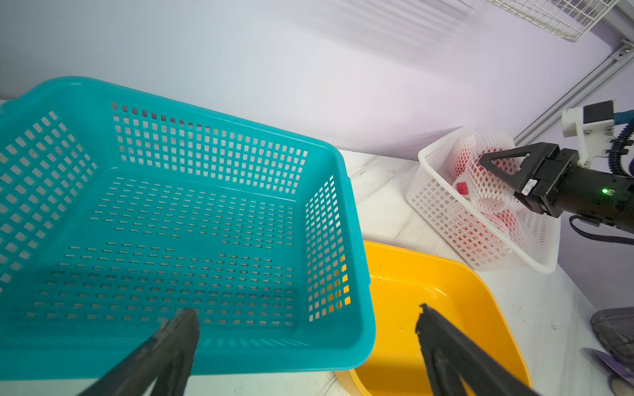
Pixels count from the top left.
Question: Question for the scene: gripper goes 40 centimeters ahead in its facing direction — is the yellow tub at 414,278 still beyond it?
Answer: No.

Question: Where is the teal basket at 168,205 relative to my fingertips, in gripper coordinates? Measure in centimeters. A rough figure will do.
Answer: Shift 20 centimeters to the left, 6 centimeters down and 21 centimeters forward.

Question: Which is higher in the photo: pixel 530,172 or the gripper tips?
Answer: Pixel 530,172 is higher in the photo.

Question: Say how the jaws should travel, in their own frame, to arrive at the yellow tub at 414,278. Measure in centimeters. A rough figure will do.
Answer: Measured from the fingertips in gripper coordinates, the yellow tub at 414,278 lies 17 centimeters to the right, 19 centimeters down and 20 centimeters forward.

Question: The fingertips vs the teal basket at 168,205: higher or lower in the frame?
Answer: In the frame, the fingertips appear lower than the teal basket at 168,205.

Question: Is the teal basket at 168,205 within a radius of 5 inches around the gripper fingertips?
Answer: No.

